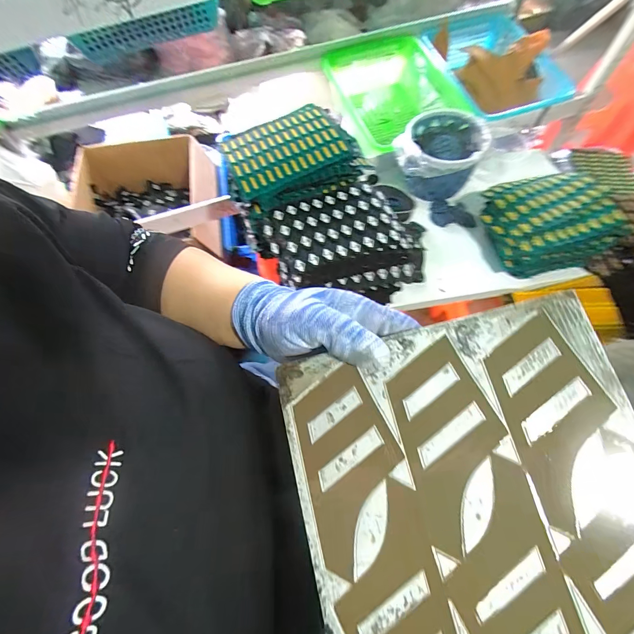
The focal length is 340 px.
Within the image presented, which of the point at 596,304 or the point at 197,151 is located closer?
the point at 596,304

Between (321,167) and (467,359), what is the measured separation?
0.458m

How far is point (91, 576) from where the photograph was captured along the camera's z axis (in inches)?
5.86

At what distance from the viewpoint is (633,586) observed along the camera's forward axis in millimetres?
168

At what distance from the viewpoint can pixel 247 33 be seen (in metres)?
1.995

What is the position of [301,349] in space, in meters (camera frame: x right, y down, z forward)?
(-0.010, 0.022, 0.231)

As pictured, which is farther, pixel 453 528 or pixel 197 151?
pixel 197 151

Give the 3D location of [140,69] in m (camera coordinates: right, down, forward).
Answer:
(-1.110, -1.558, 2.129)

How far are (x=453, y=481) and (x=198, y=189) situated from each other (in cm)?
119.8

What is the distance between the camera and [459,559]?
0.181 m

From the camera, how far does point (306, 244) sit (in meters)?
0.532

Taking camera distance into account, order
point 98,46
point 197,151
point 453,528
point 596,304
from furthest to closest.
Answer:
1. point 197,151
2. point 596,304
3. point 98,46
4. point 453,528

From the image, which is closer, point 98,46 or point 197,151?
point 98,46

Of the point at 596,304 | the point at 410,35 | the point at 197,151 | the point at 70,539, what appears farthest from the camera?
the point at 197,151

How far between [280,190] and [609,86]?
1.344 meters

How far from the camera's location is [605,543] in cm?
17.3

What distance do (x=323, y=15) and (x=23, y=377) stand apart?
272.3 centimetres

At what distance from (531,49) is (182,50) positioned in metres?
1.966

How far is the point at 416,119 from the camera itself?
728mm

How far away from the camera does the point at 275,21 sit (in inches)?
78.26

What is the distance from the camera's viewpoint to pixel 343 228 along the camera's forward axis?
54.7cm

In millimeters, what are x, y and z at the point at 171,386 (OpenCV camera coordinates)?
(-93, 44, 217)

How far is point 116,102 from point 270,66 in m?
0.425
